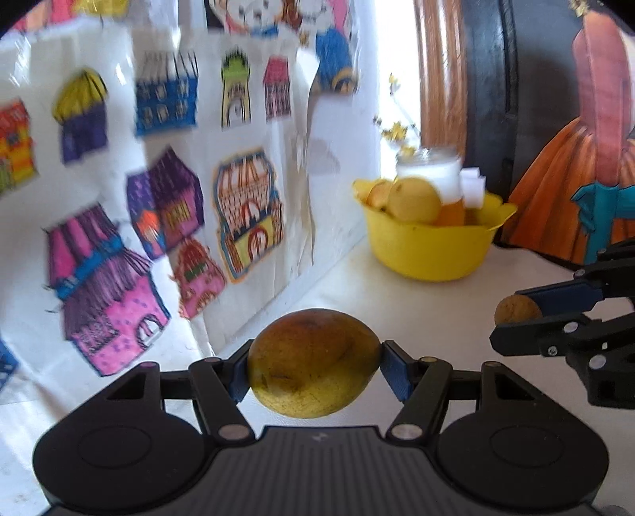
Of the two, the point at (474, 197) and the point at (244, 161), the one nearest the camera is the point at (244, 161).
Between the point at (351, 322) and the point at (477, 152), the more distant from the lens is the point at (477, 152).
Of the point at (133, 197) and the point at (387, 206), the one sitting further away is the point at (387, 206).
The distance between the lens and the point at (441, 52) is 12.7 inches.
